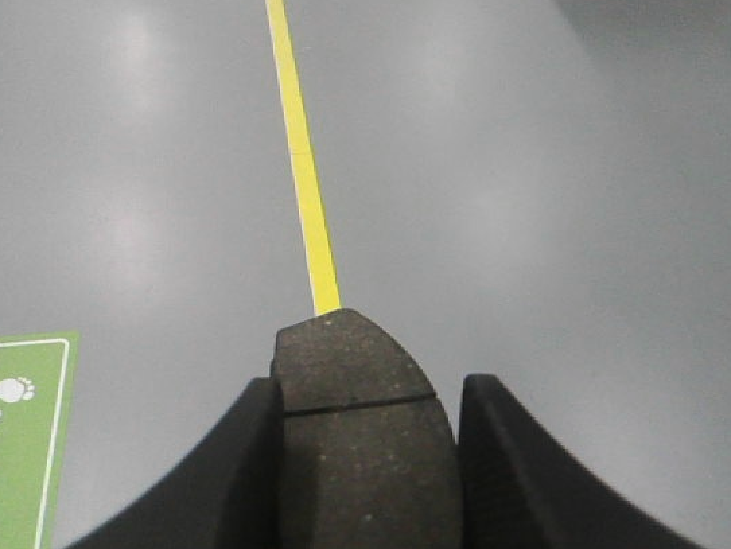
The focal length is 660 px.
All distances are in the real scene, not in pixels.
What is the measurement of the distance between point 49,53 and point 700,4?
7.269 feet

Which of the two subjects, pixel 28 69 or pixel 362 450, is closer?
pixel 362 450

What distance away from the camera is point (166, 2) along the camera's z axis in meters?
2.123

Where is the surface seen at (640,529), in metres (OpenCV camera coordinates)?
(0.032, 0.030, 0.079)

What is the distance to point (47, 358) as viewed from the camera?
4.037 ft

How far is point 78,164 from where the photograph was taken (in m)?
1.584

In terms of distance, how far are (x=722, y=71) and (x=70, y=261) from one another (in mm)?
1979

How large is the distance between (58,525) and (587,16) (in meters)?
2.161

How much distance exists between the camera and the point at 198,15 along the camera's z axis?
208.3 centimetres

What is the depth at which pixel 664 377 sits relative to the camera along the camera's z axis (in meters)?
1.303

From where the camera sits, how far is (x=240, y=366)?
4.098 feet

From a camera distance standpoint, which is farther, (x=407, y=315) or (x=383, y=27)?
(x=383, y=27)

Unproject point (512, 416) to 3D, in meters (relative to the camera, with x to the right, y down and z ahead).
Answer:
(0.024, 0.023, 0.107)

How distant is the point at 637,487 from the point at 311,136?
111.5 cm

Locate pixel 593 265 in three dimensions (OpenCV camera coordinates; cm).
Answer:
(51.4, -2.0, 148.9)

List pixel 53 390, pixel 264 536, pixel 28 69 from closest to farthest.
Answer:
pixel 264 536, pixel 53 390, pixel 28 69

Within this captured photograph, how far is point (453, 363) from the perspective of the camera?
1.292 meters

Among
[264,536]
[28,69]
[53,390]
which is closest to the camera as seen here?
[264,536]

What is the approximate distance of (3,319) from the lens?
1.281m

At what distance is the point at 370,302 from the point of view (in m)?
1.380

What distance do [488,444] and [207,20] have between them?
2.190m

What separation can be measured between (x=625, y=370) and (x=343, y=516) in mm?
1312

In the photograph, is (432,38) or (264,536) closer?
(264,536)
